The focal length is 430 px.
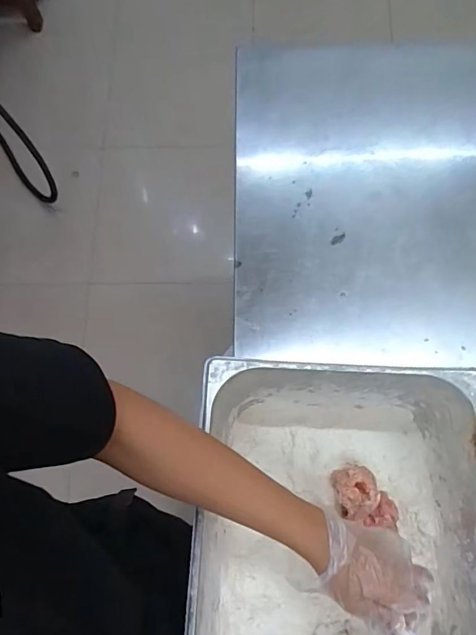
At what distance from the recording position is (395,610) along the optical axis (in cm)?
38.4

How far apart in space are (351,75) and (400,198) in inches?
12.88

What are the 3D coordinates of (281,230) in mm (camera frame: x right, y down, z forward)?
(73, -137, 748)

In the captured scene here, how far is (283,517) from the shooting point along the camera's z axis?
1.270 feet

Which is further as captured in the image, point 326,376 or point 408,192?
point 408,192

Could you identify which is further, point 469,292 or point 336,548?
point 469,292

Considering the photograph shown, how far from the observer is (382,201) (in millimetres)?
760

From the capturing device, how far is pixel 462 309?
0.673 meters

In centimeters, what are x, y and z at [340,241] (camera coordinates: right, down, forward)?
(17.2, -12.0, 73.9)

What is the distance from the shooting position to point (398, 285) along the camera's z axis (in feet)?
2.299

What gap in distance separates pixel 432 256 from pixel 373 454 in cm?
34.7

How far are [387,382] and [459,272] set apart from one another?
0.993 feet

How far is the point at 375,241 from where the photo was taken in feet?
2.401

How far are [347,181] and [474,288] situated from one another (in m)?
0.276

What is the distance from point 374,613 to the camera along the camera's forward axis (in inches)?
15.42

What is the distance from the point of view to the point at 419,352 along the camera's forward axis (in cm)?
65.2

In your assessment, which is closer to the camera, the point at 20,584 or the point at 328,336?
the point at 20,584

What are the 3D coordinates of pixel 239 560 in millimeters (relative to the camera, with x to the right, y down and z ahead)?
(1, 326, 538)

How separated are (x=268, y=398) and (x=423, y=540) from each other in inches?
11.21

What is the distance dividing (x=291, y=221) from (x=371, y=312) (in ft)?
0.673

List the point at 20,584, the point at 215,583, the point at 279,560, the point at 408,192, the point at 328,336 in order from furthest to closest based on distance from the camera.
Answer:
the point at 408,192 > the point at 328,336 > the point at 279,560 > the point at 215,583 > the point at 20,584

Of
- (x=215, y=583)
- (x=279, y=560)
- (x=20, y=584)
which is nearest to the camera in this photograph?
(x=20, y=584)

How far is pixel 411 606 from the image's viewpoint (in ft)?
1.244
